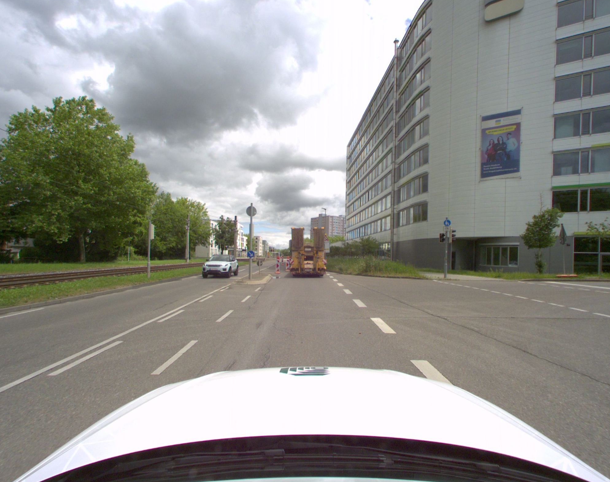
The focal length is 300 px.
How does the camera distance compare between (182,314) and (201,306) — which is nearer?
(182,314)

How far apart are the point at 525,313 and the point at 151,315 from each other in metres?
9.78

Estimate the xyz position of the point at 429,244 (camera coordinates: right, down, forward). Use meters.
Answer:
(14.02, 0.41, 33.87)

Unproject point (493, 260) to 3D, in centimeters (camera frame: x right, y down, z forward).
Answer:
(1846, 189, 2943)

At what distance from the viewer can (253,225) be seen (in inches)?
686

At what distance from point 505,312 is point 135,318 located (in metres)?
9.57

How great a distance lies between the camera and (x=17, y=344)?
16.2 feet

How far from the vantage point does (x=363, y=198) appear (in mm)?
63085

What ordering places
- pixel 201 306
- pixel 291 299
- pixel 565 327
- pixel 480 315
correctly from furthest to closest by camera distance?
pixel 291 299
pixel 201 306
pixel 480 315
pixel 565 327

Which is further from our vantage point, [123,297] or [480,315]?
[123,297]

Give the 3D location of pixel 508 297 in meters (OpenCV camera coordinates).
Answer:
(7.12, 1.97, 10.45)

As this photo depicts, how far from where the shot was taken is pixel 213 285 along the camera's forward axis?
50.3 feet

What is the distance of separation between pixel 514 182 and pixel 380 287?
22770mm

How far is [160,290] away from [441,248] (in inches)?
1134

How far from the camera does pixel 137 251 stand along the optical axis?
204 ft

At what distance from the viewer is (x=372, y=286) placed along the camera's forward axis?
48.2ft

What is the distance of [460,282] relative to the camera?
53.8 ft

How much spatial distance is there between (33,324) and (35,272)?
63.5 ft

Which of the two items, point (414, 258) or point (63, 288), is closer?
point (63, 288)

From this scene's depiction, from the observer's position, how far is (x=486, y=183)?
2967 cm

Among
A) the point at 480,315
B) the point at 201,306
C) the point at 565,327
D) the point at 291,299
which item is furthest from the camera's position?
the point at 291,299

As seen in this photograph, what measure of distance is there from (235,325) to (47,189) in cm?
3107

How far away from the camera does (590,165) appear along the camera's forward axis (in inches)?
1027
